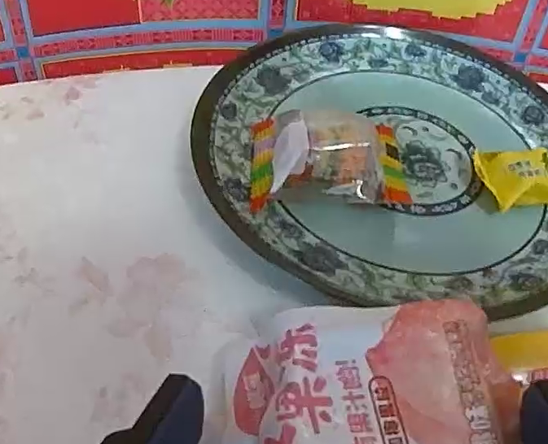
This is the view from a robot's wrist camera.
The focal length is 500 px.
Query: What distance is point column 524, row 254 from the camera at, in cm? Answer in JSON.
Result: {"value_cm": 16.8}
Query: What's the camera's distance to point column 289, row 327, in cm? Answer in JSON.
Result: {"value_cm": 12.6}
Query: Give me the depth of point column 177, row 263. Give it in cm. Answer in JSON.
Result: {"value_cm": 17.0}
Query: What's the 3D distance point column 440, row 7 to point column 177, row 263, in cm? Answer in JSON.
Result: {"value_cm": 19.4}
Query: Which is more close to camera, point column 407, row 111 or point column 423, row 285? Answer in JSON.
Result: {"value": "point column 423, row 285"}
Query: How far do you reckon point column 407, row 111 is from point column 423, row 285, in cm? Answer in JSON.
Result: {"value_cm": 9.9}
Query: how far apart point column 289, row 327 and point column 407, row 93
Give it in cm. Answer in JSON.
Result: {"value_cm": 15.2}
